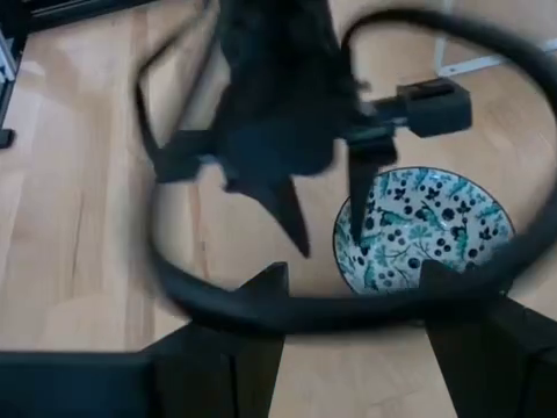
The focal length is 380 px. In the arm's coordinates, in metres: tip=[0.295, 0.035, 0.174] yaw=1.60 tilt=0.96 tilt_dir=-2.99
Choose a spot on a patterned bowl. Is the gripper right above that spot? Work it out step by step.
Patterned bowl: pixel (435, 218)
Where the gripper would land: (374, 384)
Error right in the image ≈ 0.058 m
Error up in the image ≈ 0.116 m
Image right, in the arm's axes = (cos(yaw), sin(yaw)) = (cos(1.60), sin(1.60)) = (-0.029, 1.000)
Image up, in the arm's axes = (-sin(yaw), cos(yaw)) = (-1.000, -0.029)
Move = error right * image right + error up * image up = 0.058 * (-0.029, 1.000) + 0.116 * (-1.000, -0.029) = (-0.118, 0.055) m
Target = tip + move = (0.295, 0.035) + (-0.118, 0.055) = (0.177, 0.090) m
Distance to move = sqrt((-0.118)^2 + 0.055^2) = 0.130 m
Lined up (within 0.02 m)? 0.130 >= 0.02, so no
